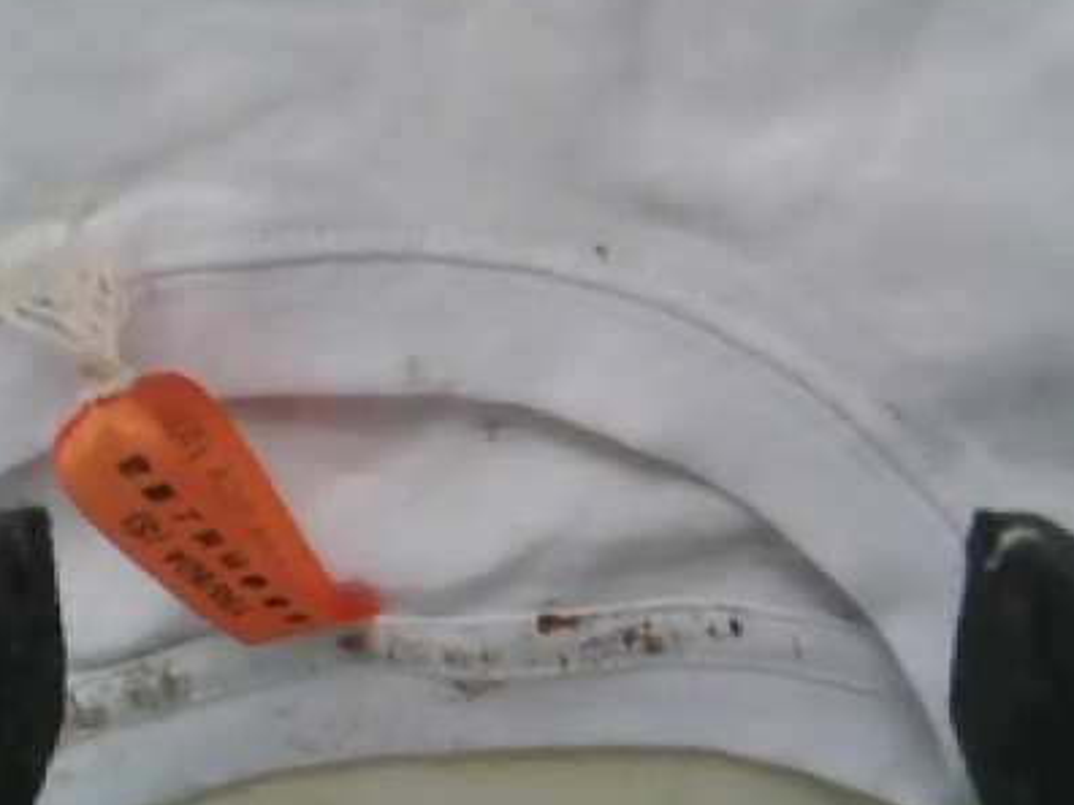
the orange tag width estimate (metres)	0.017
